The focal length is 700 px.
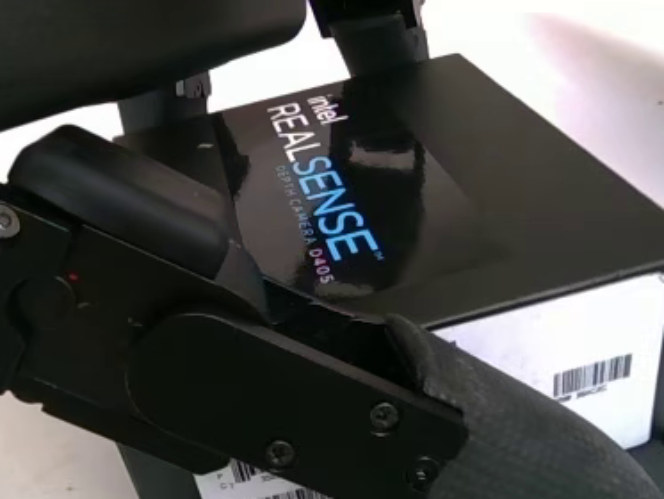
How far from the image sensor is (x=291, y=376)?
3.14 inches

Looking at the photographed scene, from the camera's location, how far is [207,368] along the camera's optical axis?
0.254 feet

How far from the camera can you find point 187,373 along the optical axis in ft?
0.253

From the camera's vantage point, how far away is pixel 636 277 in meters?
0.122

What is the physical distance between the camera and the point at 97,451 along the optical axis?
0.189 metres

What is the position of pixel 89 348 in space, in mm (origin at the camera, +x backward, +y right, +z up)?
(-77, -27, -11)

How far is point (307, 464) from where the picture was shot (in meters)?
0.085

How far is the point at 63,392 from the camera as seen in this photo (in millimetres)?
78

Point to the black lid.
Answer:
[458,220]

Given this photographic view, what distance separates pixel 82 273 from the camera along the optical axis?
73 millimetres
